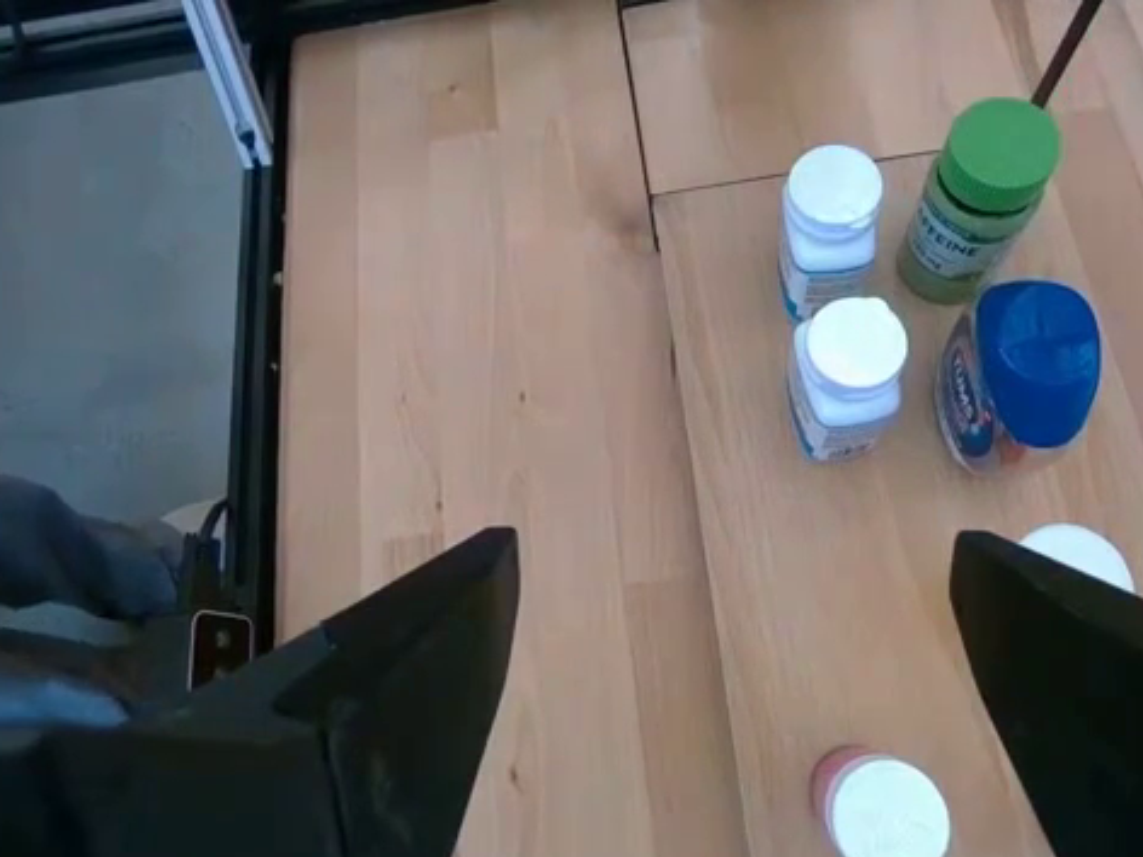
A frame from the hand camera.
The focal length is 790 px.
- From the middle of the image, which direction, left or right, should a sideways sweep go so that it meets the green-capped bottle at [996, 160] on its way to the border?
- right
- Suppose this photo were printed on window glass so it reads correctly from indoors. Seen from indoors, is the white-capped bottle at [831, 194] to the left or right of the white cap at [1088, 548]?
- left
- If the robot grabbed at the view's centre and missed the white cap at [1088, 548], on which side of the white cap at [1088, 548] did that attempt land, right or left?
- left
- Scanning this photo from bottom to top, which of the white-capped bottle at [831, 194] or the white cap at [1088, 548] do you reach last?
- the white-capped bottle
